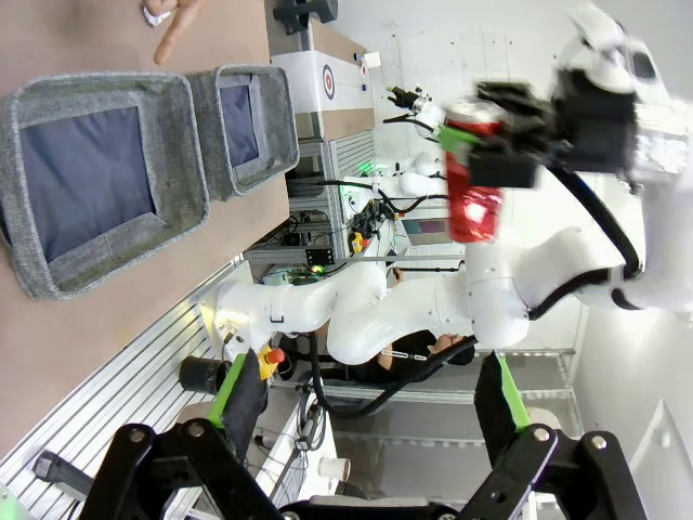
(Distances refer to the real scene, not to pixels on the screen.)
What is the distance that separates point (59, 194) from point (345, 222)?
1.422 metres

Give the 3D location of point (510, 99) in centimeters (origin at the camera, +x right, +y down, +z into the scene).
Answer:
(14.9, -14.7, 29.8)

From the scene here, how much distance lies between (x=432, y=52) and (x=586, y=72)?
264.4 centimetres

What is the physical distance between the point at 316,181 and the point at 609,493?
170.3 centimetres

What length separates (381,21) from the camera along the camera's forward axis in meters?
2.450

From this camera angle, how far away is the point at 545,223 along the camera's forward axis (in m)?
2.718

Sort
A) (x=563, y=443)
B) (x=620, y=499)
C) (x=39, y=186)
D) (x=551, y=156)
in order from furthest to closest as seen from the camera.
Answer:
(x=39, y=186) → (x=551, y=156) → (x=563, y=443) → (x=620, y=499)

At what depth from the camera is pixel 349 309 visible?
0.767 m

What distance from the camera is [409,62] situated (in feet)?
8.294

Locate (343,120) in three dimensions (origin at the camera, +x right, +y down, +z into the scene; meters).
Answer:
(0.020, -0.705, 1.791)

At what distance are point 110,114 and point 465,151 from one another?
0.463 meters

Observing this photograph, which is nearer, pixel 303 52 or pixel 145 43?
pixel 145 43

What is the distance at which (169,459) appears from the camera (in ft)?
0.290

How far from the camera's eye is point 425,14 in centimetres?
236.5

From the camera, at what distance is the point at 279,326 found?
85.1 cm

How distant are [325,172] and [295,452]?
45.51 inches

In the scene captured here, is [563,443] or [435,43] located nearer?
[563,443]

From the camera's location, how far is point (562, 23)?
2134mm

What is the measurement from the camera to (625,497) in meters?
0.063

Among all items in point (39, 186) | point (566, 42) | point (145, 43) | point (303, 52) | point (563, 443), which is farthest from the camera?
point (566, 42)

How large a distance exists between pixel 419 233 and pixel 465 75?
4.005 ft

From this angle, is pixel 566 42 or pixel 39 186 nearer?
pixel 39 186

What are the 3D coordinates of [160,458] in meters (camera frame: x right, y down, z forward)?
(-0.047, 0.050, 0.088)
